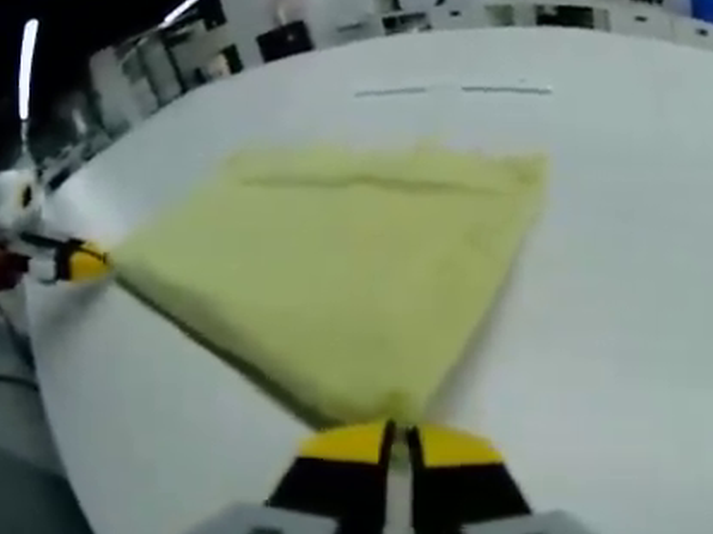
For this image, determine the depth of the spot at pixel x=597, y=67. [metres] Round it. 0.38 metres
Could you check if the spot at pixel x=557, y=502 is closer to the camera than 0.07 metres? no
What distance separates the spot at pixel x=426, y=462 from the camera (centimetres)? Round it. 9 centimetres
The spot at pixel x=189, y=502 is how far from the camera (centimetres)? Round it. 13 centimetres
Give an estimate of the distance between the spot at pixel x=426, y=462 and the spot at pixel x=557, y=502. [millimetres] 62 millimetres
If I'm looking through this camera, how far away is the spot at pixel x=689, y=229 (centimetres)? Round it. 15 centimetres
